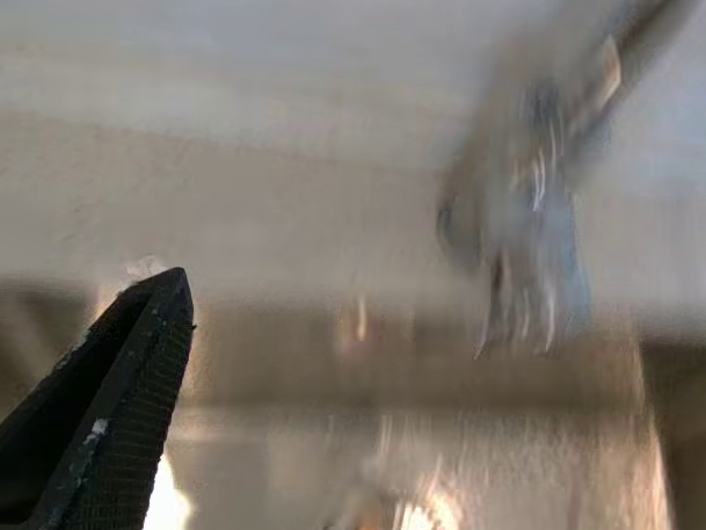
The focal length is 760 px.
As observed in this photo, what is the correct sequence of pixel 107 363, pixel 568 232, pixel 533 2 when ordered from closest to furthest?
1. pixel 107 363
2. pixel 533 2
3. pixel 568 232

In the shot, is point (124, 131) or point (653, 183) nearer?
point (124, 131)

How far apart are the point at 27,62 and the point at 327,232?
15.2 centimetres

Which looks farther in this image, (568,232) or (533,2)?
(568,232)

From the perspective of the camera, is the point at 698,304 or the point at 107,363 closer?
the point at 107,363

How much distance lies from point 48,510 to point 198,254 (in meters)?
0.284

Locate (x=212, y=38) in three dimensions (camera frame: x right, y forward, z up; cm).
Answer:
(-6.2, 35.2, 10.0)

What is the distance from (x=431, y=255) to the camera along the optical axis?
390mm

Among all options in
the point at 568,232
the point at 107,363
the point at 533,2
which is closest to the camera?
the point at 107,363

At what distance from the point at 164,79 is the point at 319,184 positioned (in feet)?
0.285

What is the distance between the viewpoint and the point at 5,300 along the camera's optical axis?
1.090ft

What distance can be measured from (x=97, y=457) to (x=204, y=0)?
282 millimetres

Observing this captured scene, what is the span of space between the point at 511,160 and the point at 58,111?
0.689 ft

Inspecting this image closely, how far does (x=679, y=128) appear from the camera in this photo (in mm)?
433

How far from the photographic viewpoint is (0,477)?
83 millimetres

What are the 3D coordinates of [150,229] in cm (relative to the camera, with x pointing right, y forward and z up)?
(-9.2, 35.6, 1.5)

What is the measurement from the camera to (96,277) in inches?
13.40

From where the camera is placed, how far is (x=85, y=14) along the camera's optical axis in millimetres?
335

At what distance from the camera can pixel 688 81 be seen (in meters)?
0.398

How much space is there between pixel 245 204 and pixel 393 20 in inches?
4.33

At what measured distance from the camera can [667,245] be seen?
44.9 centimetres

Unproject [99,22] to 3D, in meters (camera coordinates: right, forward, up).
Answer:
(-0.108, 0.340, 0.103)

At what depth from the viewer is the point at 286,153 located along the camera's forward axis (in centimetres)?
38.7
